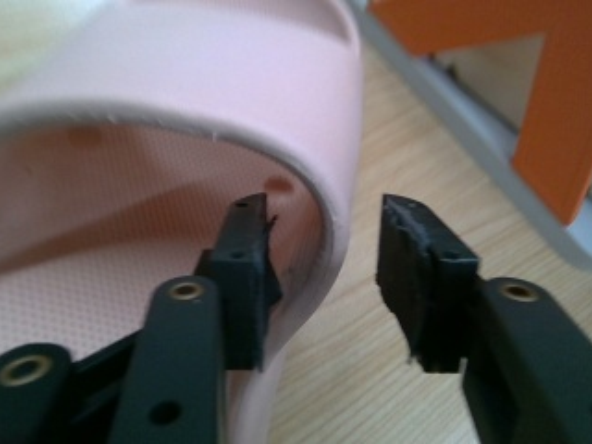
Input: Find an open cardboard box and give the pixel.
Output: I can't tell, because I don't see any open cardboard box.
Input: Where in the image do you see a wooden tabletop, and how far from the camera (in cm)?
Output: <374, 369>, 14.5 cm
Input: I wonder if the surface at <498, 26> is further away from the camera than the grey base rail @ <493, 158>. (yes/no)
Output: no
